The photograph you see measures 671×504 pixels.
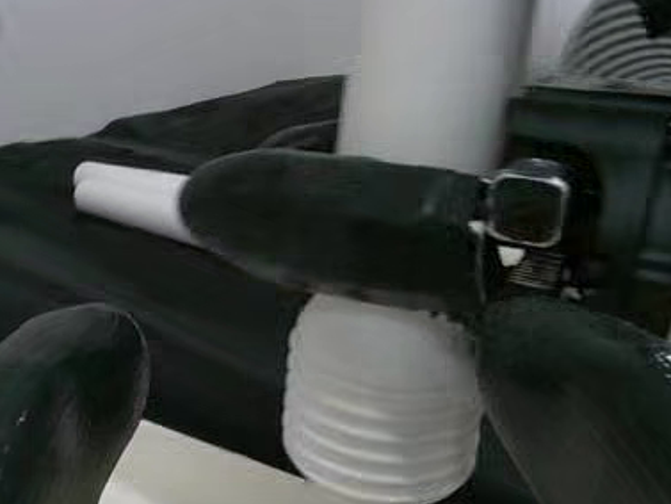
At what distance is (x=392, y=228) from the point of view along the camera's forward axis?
129 millimetres

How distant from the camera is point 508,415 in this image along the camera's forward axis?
0.095 metres

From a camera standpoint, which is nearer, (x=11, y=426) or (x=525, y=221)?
(x=11, y=426)

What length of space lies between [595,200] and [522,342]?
4.4cm

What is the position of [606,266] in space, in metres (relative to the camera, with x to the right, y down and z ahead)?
(0.045, 0.003, 0.124)

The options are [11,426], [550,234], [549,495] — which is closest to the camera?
[11,426]

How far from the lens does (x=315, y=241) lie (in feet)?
0.446

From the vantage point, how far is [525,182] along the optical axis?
0.400ft

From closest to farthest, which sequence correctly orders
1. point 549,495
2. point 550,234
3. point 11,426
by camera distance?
point 11,426
point 549,495
point 550,234

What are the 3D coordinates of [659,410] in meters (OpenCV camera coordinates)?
(0.030, 0.015, 0.069)

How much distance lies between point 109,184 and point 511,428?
0.471m

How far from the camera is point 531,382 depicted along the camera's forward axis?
8.7cm

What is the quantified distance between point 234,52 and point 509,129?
69.7cm

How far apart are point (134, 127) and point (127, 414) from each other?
25.94 inches

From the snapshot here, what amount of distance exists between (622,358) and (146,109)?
2.271 ft

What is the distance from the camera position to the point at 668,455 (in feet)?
0.215

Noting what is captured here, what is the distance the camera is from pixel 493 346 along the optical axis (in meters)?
0.099

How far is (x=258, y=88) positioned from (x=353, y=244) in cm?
71.7

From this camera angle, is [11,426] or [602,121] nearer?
[11,426]

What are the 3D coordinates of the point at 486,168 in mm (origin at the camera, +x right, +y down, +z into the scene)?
(28, -16, 140)

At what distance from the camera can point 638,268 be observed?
0.122 meters

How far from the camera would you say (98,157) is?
0.614m
